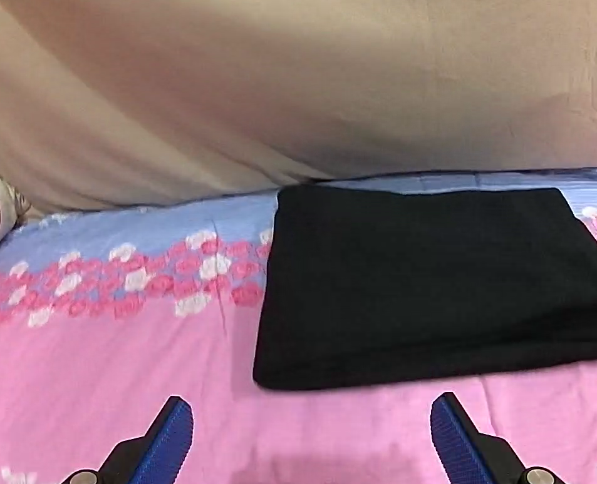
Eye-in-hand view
### Compute the depth of the beige cloth at (311, 39) in camera coordinates. Answer in a sentence. It may not be in the frame, in which case answer 'NOT_FOUND'.
The depth of the beige cloth at (311, 39) is 11.8 inches.

### Give a pixel on a pink flowered bed sheet, and its distance along the optical axis in inches. It may not be in the frame, in which case answer 'NOT_FOUND'.
(61, 383), 10.8 inches

